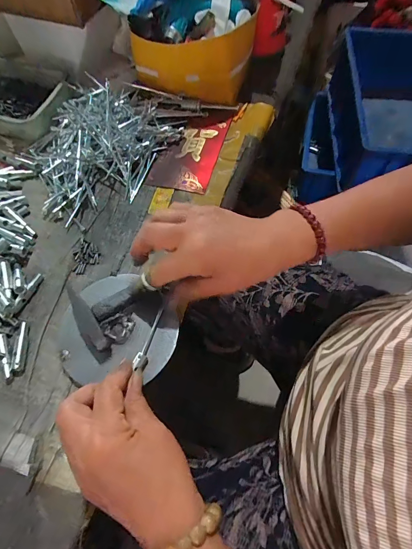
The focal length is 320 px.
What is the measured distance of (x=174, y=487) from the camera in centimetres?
22.9

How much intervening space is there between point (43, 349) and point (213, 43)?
1.444 feet

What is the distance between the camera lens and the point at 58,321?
35.1cm

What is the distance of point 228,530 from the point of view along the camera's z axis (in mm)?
347

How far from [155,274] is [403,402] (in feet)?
0.727

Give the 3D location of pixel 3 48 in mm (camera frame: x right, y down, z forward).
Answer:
(-360, -402, 563)

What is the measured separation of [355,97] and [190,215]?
33.70 inches

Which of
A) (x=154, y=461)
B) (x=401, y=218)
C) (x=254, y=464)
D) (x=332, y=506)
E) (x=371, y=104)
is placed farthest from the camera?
(x=371, y=104)

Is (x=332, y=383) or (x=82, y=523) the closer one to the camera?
(x=82, y=523)

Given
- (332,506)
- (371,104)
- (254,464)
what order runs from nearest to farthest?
1. (332,506)
2. (254,464)
3. (371,104)

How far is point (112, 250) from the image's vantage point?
1.293ft

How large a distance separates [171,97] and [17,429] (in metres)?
0.478

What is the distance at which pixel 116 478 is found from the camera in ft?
0.764

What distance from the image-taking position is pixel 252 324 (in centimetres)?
46.7

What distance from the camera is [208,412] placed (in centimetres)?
77.8

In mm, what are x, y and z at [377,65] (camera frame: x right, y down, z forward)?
(442, -541, 816)

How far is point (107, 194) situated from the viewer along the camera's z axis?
0.430 m

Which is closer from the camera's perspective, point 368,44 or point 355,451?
point 355,451

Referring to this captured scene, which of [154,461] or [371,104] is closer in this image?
[154,461]

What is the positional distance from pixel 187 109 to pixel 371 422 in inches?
18.57

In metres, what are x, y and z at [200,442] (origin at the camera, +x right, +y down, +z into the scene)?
(-0.012, 0.383, 0.719)

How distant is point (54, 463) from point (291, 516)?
10.74 inches

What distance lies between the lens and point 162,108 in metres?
0.486
